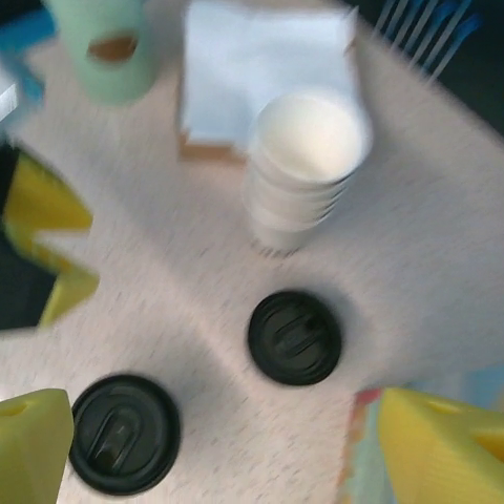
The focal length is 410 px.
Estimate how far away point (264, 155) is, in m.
0.307
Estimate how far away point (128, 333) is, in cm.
42.9
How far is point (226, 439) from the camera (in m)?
0.393
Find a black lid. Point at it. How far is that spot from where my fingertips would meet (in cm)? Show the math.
Where the fingertips would meet: at (223, 408), depth ≈ 9.3 cm
Black lid: at (294, 330), depth ≈ 39.3 cm
Forward = object depth - fingertip depth = 39.3 - 9.3 = 30.0 cm
Right of the fingertips ≈ 7.2 cm
Down from the fingertips ≈ 3.6 cm
Straight-line distance = √(forward² + right² + down²) = √(30.0² + 7.2² + 3.6²) = 31.1 cm
